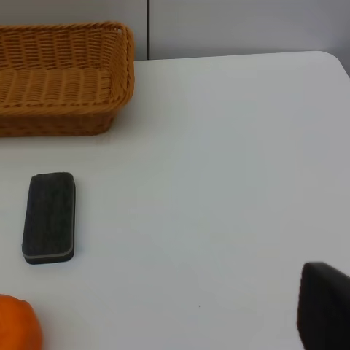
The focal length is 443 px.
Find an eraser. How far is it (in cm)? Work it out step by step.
Position in the image: (49, 216)
Endpoints: (25, 217), (74, 218)
Size in the image = sqrt((74 - 25)^2 + (218 - 217)^2) = 49 px
Actual size: about 5.0 cm
Depth = focal length * actual size / size in the image = 443 * 5.0 / 49 = 45.2 cm
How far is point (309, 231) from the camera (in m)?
0.45
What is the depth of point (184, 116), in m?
0.58
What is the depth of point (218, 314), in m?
0.39
